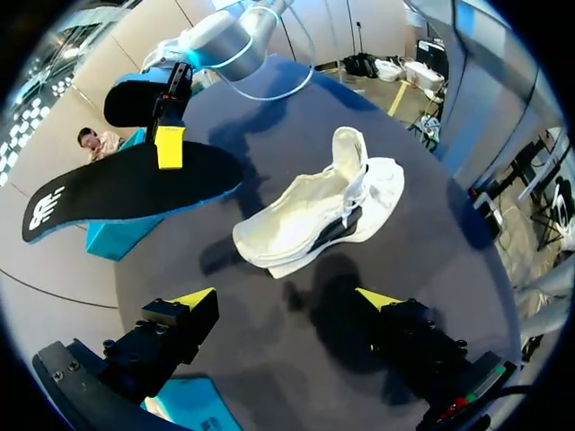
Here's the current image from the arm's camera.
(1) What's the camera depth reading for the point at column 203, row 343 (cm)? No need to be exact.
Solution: 30 cm.
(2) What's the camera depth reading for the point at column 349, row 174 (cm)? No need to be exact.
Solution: 24 cm.
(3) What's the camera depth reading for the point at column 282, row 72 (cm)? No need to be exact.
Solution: 58 cm.
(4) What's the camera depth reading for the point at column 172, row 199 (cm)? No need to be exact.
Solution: 12 cm.
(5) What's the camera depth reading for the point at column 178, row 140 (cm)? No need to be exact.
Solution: 14 cm.
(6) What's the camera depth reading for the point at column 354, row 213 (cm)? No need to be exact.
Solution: 25 cm.
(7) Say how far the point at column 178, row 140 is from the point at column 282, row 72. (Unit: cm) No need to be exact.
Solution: 68 cm.
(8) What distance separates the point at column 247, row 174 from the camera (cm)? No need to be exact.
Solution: 41 cm.
